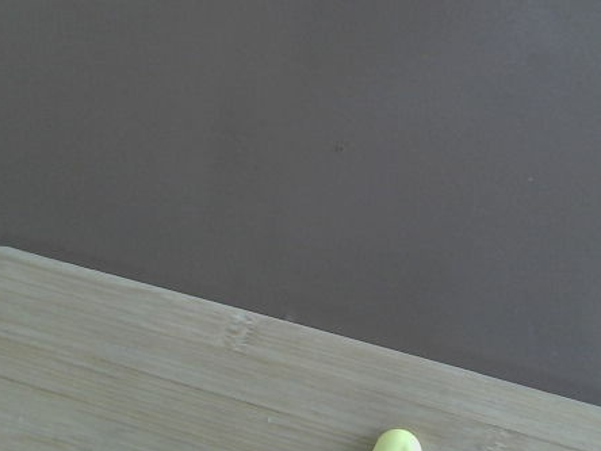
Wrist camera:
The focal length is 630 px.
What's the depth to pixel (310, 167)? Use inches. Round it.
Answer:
13 inches from the camera.
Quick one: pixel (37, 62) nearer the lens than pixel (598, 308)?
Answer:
No
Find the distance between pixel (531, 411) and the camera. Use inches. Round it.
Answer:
Its depth is about 12 inches.
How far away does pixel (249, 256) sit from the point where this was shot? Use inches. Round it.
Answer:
Estimated at 13 inches.
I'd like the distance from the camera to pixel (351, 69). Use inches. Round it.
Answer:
The camera is 13 inches from pixel (351, 69).
